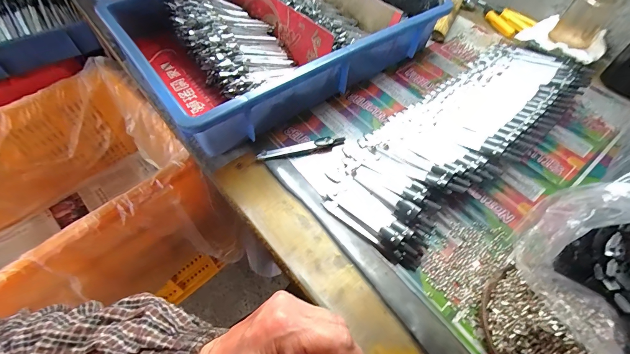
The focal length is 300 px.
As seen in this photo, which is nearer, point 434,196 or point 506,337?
point 506,337

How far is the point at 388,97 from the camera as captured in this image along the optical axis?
1.447 ft

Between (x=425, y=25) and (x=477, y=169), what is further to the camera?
(x=425, y=25)

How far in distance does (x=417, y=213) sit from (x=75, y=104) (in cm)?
71.3

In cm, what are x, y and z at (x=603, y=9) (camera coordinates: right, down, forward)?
(42.4, -24.6, 44.5)

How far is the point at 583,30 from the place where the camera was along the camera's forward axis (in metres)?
0.465

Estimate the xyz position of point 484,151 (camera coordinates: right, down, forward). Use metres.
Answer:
(0.190, -0.028, 0.340)

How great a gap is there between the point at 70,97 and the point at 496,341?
0.807m

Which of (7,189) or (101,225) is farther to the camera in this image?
(7,189)

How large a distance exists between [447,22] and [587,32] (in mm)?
203

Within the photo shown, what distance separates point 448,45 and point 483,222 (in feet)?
1.092

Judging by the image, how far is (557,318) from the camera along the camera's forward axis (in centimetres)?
24.7

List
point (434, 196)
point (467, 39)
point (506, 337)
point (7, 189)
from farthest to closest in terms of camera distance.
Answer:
1. point (7, 189)
2. point (467, 39)
3. point (434, 196)
4. point (506, 337)

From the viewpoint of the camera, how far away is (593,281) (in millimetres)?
274

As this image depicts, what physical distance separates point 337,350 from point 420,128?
28.7 centimetres

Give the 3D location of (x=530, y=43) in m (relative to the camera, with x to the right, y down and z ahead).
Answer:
(0.354, -0.220, 0.500)

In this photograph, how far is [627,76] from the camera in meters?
0.443

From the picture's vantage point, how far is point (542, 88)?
400 mm

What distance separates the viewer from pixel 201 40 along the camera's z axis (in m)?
0.410

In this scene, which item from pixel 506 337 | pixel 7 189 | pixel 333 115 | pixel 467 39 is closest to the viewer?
pixel 506 337

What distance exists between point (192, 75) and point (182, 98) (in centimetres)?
4.3

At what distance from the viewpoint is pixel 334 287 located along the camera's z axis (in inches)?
11.33

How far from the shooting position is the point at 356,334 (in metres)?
0.270
